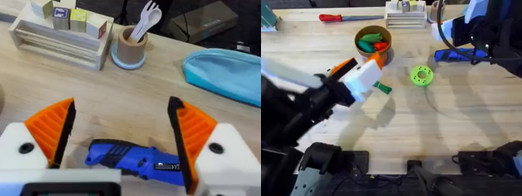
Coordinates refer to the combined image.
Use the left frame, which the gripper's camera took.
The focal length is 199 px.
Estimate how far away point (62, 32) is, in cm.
39.7
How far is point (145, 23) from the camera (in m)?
0.388
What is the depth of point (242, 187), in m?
0.083
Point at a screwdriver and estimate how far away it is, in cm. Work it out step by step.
Pixel: (131, 158)
Edges: (133, 175), (140, 145)
Size in the image = √((140 − 133)² + (175 − 145)²) = 31 px
Actual size ≈ 4.8 cm
Depth = focal length × actual size ÷ size in the image = 199 × 4.8 ÷ 31 = 30.8 cm
